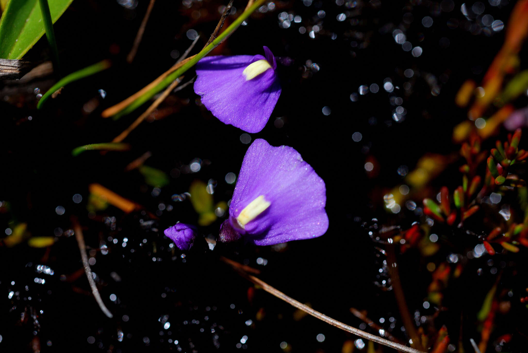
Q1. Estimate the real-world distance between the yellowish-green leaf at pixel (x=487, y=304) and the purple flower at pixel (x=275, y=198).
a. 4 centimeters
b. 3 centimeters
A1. a.

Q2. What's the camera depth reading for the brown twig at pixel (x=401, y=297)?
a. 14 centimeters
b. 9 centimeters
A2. b.

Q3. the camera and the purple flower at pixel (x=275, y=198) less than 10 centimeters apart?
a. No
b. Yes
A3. b.

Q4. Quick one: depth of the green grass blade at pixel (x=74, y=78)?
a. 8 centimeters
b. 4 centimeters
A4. a.

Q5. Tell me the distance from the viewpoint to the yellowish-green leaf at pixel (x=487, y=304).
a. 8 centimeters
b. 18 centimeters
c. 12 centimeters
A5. a.

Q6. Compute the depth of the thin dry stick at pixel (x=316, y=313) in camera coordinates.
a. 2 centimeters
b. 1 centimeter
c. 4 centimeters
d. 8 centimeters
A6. d.

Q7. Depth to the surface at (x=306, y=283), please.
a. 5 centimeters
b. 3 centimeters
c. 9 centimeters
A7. c.

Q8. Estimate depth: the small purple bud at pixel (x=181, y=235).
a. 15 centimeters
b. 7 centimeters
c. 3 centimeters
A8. b.

